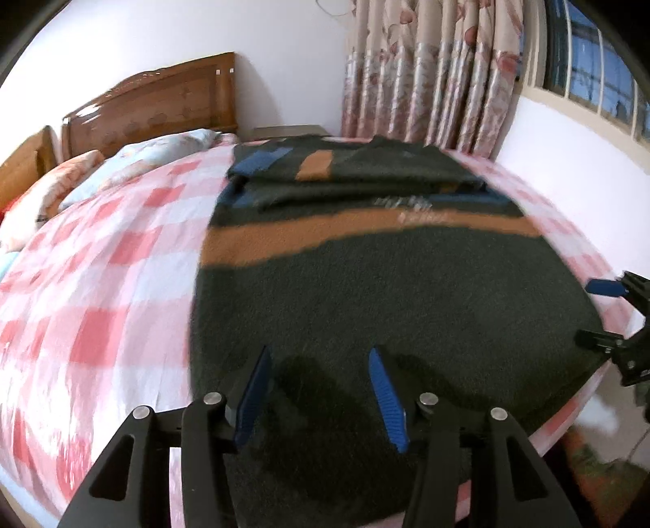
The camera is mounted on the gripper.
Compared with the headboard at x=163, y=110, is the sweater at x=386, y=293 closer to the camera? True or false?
true
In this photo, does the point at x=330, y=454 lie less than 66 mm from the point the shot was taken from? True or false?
false
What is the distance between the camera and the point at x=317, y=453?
roughly 9.6 cm
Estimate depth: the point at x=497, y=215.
roughly 27.3 cm
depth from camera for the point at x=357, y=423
roughly 10.8 cm
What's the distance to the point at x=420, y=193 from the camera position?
roughly 28.0 cm
